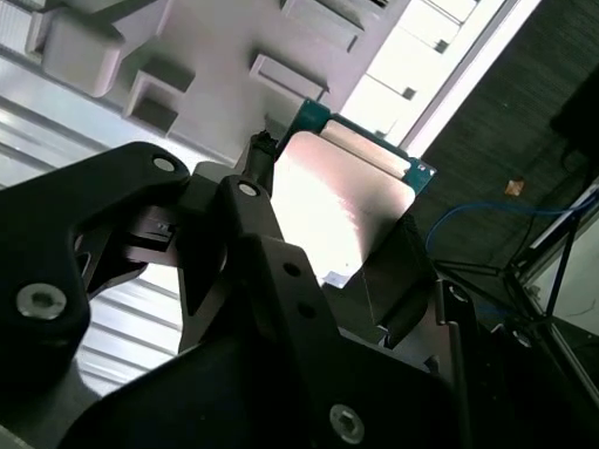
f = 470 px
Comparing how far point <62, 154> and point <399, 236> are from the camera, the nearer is point <399, 236>.
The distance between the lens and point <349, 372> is 74 millimeters.
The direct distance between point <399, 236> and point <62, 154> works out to 330 millimeters.
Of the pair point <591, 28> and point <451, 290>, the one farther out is point <591, 28>.
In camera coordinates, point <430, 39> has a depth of 334 millimeters.
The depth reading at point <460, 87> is 351 millimeters.
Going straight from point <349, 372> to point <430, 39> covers 315 millimeters.
